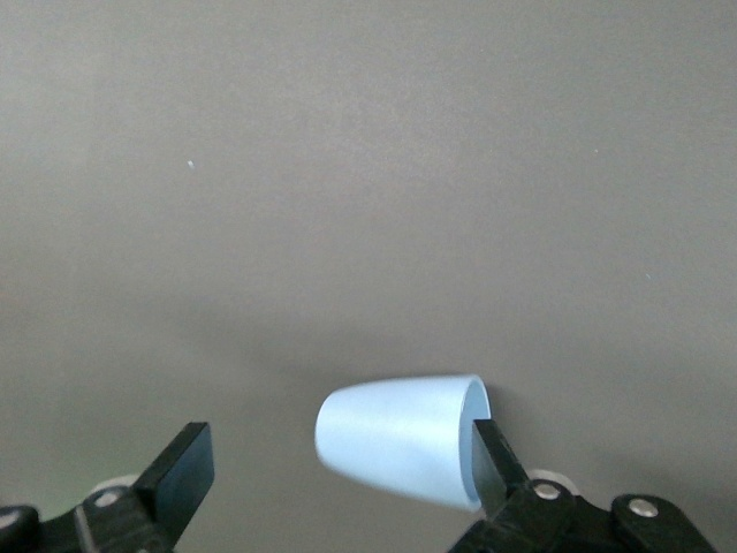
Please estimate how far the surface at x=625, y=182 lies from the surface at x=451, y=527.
26.3 centimetres
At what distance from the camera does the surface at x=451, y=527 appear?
32.1 centimetres
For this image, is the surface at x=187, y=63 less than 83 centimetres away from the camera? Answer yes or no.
yes
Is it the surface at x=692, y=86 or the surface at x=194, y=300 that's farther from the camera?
the surface at x=194, y=300
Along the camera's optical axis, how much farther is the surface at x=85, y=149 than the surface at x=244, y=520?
6.3 centimetres
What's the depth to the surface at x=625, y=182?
27.2 centimetres
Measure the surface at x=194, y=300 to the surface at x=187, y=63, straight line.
21.5 centimetres
